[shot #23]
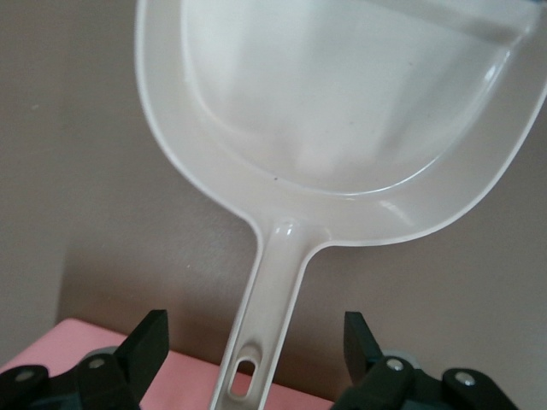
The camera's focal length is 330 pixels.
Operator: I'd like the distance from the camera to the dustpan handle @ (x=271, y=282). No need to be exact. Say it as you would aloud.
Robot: One hundred ninety-five millimetres
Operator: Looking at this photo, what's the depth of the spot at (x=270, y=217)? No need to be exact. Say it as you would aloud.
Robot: One hundred ninety-seven millimetres
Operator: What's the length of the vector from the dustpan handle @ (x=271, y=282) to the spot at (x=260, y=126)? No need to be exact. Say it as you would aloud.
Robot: One hundred three millimetres
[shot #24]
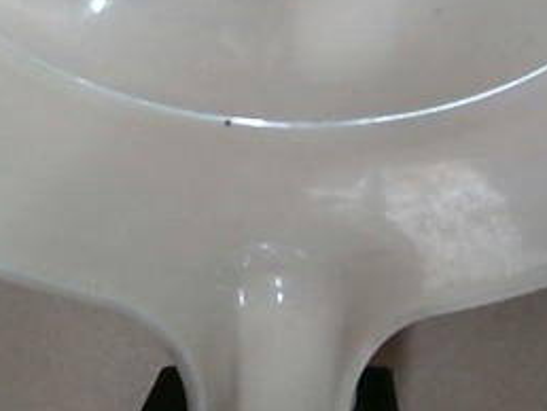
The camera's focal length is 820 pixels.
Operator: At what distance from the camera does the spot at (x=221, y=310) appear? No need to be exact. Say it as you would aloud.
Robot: One hundred fifty-one millimetres
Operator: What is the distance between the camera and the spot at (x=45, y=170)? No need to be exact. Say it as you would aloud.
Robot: One hundred sixty-four millimetres
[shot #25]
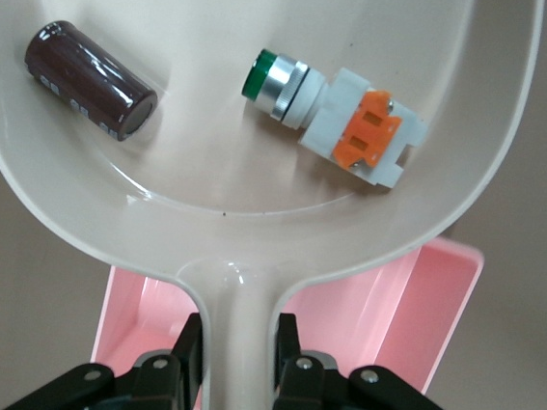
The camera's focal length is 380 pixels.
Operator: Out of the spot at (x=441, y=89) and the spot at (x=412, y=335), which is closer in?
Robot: The spot at (x=441, y=89)
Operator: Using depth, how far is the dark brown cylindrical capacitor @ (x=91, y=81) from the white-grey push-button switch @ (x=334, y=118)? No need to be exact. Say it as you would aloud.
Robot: One hundred seven millimetres
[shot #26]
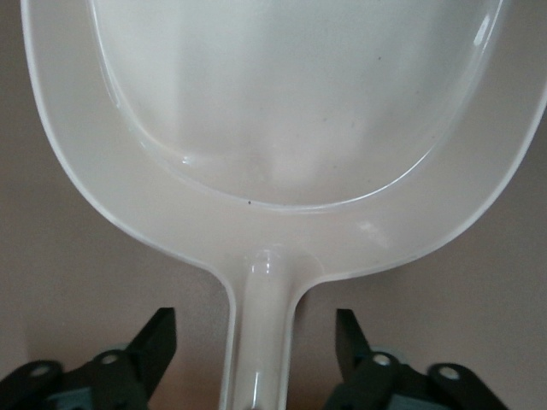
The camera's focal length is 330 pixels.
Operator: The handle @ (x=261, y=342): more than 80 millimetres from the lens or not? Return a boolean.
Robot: True
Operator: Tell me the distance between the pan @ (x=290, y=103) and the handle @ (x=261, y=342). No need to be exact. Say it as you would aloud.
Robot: One hundred twenty-six millimetres
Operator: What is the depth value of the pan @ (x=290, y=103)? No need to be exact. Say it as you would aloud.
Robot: One hundred eighty-one millimetres
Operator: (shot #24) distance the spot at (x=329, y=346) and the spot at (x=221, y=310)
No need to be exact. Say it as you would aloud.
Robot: Twenty millimetres
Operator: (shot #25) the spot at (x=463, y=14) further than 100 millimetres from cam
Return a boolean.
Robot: True
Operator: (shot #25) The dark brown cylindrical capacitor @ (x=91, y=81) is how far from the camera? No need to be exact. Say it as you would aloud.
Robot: One hundred fifty-seven millimetres
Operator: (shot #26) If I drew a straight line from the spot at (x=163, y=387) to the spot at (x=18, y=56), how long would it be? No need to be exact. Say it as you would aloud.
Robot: Two hundred thirty-six millimetres
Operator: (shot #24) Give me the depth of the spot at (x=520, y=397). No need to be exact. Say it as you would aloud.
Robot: Two hundred twenty-one millimetres
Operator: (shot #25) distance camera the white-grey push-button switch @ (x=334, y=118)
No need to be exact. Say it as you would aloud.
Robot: One hundred seventy-two millimetres
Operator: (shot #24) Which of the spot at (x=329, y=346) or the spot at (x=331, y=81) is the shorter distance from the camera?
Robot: The spot at (x=329, y=346)
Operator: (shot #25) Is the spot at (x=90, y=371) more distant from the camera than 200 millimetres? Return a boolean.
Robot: False
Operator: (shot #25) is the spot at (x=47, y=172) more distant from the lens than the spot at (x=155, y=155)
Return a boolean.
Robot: False
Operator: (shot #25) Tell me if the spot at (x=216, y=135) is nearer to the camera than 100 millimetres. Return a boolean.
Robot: False
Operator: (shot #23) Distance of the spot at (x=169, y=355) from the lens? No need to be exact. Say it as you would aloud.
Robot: Two hundred eighty-one millimetres
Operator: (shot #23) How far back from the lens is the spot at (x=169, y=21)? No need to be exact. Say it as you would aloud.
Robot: Two hundred one millimetres
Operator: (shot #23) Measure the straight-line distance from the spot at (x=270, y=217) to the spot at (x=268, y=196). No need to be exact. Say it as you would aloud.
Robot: Twenty-four millimetres
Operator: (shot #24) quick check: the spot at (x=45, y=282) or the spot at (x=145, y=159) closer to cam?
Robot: The spot at (x=45, y=282)
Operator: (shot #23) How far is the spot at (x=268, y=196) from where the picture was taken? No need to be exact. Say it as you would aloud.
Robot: Two hundred seventeen millimetres
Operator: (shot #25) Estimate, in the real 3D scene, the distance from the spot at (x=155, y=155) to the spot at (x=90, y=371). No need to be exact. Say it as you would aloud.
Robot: One hundred millimetres
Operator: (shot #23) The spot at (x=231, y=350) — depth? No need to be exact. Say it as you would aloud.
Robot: One hundred ninety-two millimetres
